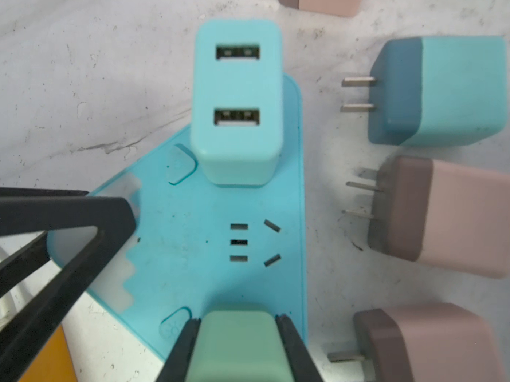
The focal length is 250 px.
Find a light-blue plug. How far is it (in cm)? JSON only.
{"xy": [238, 72], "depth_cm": 6.8}
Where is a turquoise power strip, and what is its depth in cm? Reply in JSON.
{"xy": [214, 249], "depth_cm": 10.4}
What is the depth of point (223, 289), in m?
0.102
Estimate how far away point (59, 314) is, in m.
0.083
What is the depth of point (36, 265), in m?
0.124
